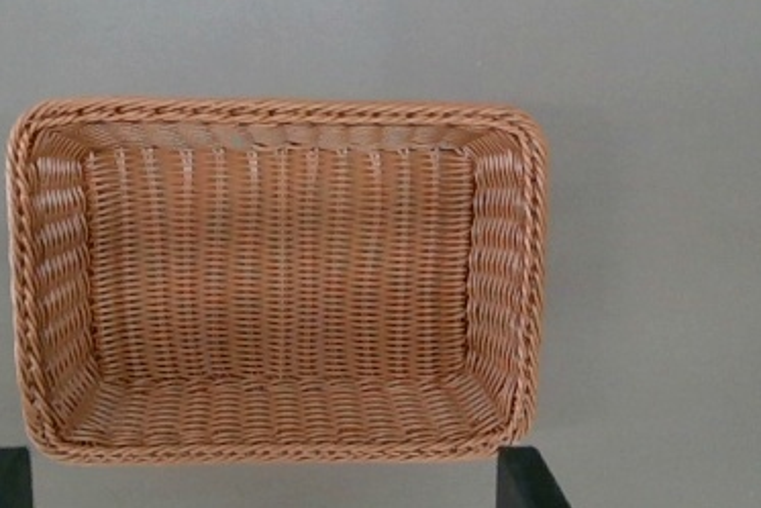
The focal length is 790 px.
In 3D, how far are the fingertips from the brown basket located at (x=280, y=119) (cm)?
The brown basket located at (x=280, y=119) lies roughly 34.2cm from the fingertips.
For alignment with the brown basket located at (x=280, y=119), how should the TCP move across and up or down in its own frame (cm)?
The sideways and vertical offset from the gripper's axis to the brown basket located at (x=280, y=119) is 1.3cm to the left and 6.2cm up.
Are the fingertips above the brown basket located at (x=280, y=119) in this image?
No.
